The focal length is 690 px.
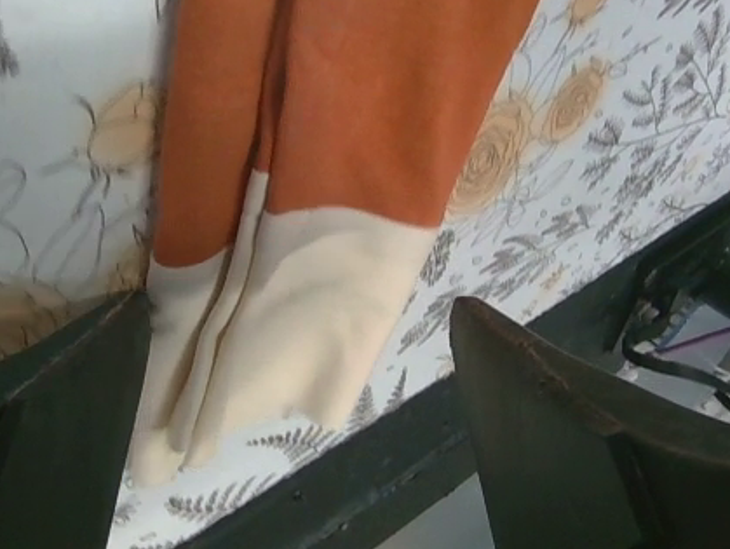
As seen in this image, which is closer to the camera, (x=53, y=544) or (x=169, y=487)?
(x=53, y=544)

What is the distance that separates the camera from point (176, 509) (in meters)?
0.211

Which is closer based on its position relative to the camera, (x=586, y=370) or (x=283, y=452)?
(x=586, y=370)

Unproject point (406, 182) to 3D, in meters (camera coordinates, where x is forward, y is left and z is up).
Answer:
(0.165, -0.010, 0.022)

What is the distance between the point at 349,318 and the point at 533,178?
0.090 m

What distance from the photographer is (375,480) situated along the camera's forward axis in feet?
0.998

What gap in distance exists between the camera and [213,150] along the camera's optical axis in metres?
0.128

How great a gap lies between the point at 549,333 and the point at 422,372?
0.099m

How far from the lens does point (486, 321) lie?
0.127m

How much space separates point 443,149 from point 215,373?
0.078 meters

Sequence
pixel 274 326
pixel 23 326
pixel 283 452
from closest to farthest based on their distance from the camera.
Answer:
pixel 23 326, pixel 274 326, pixel 283 452

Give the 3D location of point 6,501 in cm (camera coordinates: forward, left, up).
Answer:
(8.0, 4.3, -2.7)

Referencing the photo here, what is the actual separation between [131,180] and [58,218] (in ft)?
0.051

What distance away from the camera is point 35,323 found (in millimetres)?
133

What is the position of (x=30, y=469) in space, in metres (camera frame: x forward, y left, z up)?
(0.086, 0.043, -0.025)

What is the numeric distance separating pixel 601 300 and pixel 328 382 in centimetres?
21.1

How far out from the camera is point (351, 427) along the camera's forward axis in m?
0.258

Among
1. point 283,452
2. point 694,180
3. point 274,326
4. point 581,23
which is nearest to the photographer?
point 274,326

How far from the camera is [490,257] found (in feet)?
0.822

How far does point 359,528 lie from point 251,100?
0.823 ft

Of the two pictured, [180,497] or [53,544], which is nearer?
[53,544]

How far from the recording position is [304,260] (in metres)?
0.162

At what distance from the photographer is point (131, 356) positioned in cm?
13.5
